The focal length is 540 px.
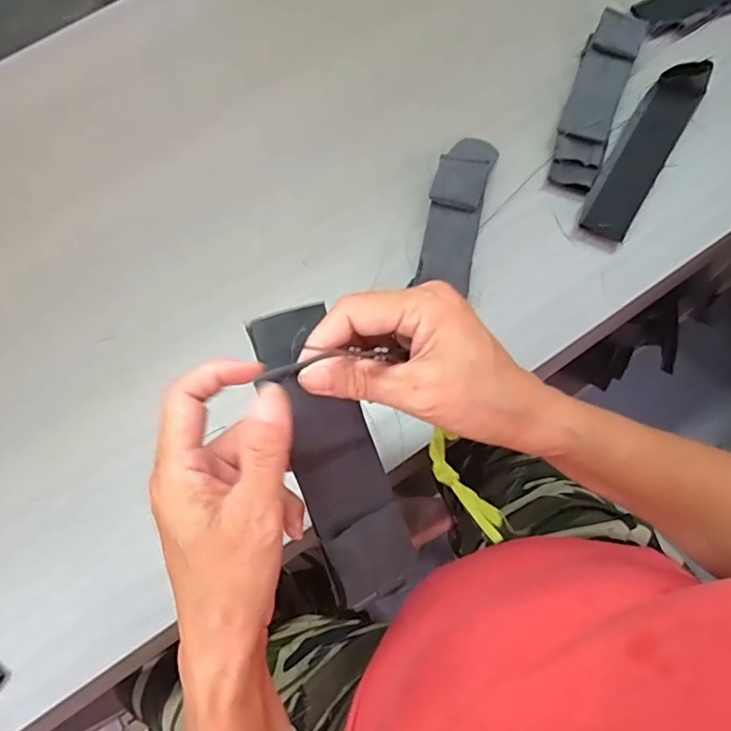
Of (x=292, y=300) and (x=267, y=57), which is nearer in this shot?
(x=292, y=300)

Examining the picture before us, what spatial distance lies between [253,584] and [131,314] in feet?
1.130

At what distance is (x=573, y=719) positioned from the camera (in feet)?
0.699

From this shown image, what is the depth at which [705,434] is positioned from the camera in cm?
116.3

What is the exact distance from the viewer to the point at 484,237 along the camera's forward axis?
1.642 ft

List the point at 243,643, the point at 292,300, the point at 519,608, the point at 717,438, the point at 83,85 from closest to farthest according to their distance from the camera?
the point at 243,643 < the point at 519,608 < the point at 292,300 < the point at 83,85 < the point at 717,438

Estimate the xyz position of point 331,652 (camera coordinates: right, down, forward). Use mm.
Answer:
(-31, 271, 498)

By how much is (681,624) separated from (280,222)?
0.444 metres

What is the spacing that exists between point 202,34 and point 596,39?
403mm

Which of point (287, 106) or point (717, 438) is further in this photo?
point (717, 438)

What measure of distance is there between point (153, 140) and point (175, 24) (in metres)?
0.121

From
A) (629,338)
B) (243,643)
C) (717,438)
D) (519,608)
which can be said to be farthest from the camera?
(717,438)

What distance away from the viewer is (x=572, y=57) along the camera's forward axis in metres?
0.552

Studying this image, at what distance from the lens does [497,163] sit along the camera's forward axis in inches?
20.22

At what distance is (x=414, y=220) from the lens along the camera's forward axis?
1.630ft

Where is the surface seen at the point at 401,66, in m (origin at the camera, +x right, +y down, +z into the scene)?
(0.038, -0.313, 0.581)

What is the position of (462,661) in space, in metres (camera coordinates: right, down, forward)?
(0.053, 0.160, 0.282)

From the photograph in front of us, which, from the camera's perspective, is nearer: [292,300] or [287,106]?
[292,300]

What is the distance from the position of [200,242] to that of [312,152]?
0.184 m

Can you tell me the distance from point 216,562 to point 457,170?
39.0 cm

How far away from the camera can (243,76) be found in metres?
0.604

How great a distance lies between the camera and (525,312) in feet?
1.594

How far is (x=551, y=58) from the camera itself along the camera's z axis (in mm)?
546
